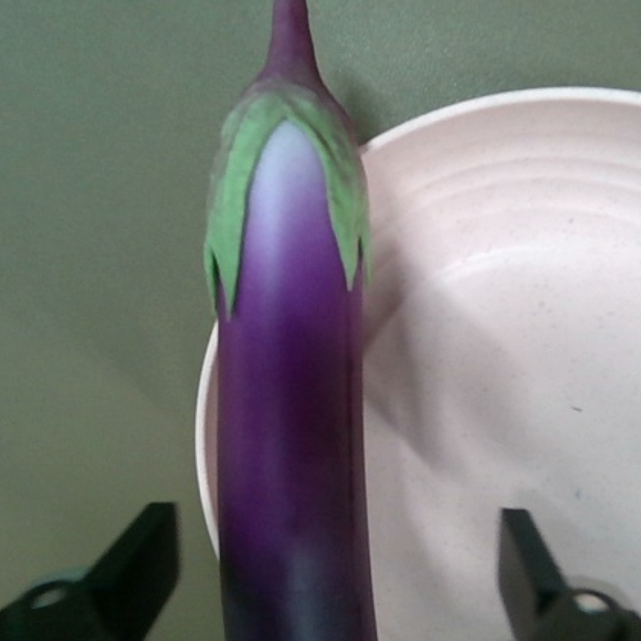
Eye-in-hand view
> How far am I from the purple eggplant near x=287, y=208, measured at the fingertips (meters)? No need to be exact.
0.10m
